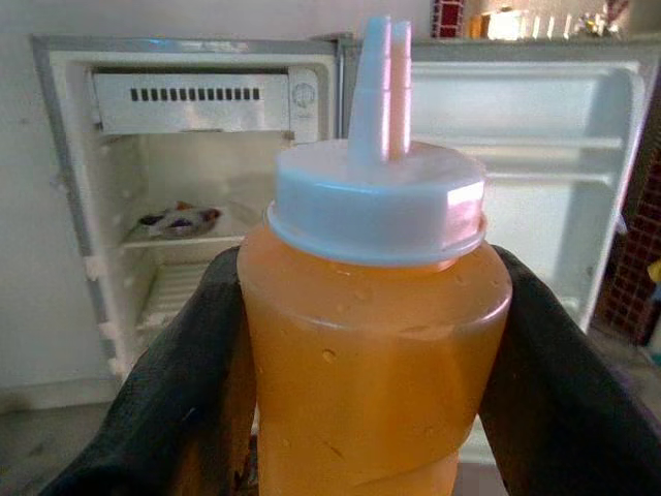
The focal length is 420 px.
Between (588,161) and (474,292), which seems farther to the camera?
(588,161)

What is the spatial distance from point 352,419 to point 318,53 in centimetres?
64.6

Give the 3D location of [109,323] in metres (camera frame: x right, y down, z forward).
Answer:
(-0.369, 0.135, 0.695)

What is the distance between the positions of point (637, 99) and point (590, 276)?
0.260 meters

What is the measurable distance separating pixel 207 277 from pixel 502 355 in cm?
5.3

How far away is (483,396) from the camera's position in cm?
7.8

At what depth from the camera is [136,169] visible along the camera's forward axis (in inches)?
33.02

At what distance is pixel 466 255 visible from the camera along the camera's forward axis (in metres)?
0.072

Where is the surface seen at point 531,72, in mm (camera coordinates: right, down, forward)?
(287, -243, 589)

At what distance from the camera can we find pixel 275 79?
2.044 ft

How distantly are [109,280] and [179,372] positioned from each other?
27.59 inches

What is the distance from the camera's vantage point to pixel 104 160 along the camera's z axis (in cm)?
65.2

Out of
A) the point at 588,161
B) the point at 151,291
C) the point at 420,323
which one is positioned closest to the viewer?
the point at 420,323

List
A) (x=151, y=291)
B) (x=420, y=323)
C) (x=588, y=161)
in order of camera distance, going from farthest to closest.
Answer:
(x=151, y=291) → (x=588, y=161) → (x=420, y=323)

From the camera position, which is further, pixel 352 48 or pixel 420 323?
pixel 352 48

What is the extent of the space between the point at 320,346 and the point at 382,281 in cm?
1.4

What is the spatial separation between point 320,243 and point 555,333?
3.8 centimetres

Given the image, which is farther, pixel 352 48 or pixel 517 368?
pixel 352 48

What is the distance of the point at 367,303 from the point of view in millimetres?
62

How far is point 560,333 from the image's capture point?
0.207ft

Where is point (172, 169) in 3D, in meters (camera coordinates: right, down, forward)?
(-0.364, -0.170, 0.963)

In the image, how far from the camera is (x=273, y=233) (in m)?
0.074

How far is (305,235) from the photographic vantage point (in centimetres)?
6.4
